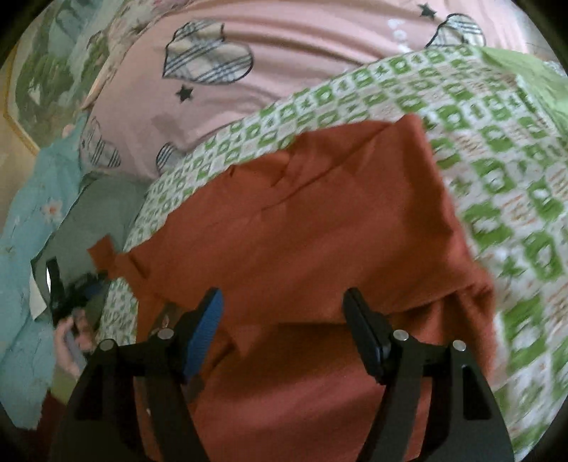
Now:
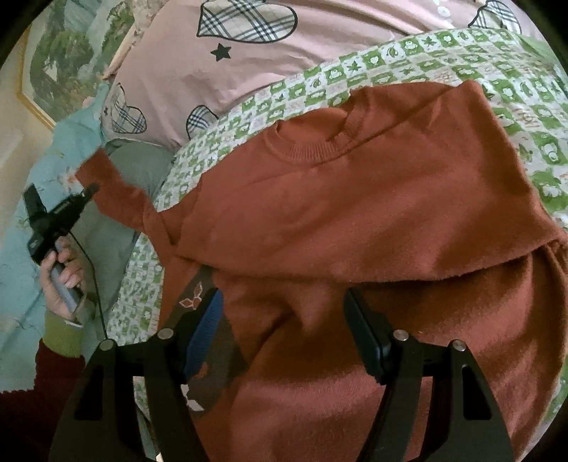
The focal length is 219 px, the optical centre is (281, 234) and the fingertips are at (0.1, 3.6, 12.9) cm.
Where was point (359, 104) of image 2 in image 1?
[300, 149]
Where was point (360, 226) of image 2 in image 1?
[294, 272]
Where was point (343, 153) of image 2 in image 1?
[283, 199]
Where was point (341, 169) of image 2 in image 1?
[281, 215]
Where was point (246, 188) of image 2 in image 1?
[204, 231]
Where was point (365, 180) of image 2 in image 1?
[300, 226]
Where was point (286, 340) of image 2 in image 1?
[231, 370]
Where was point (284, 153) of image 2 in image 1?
[235, 198]
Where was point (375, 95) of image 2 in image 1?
[314, 140]
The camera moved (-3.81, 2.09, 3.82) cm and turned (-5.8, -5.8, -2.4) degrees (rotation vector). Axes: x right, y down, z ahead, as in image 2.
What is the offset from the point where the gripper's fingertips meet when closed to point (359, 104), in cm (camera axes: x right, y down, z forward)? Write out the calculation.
In image 1: (300, 149)
Lens distortion: too large to triangulate
Depth by eye ~ 22.8 cm
Right of the camera ~ 9.8 cm
Down from the camera ~ -16.4 cm
Offset = (right, down, depth) - fingertips = (9.8, -16.4, 22.8) - (0.1, 3.6, 12.9) = (9.7, -20.0, 9.9) cm
Would the fingertips close on that exact spot? no
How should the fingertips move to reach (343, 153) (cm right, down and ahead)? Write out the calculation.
In image 1: (283, 199)
Lens distortion: too large to triangulate
Depth by eye ~ 23.8 cm
Right of the camera ~ 7.2 cm
Down from the camera ~ -9.5 cm
Offset = (right, down, depth) - fingertips = (7.2, -9.5, 23.8) - (0.1, 3.6, 12.9) = (7.1, -13.1, 10.9) cm
Would the fingertips close on that exact spot? no
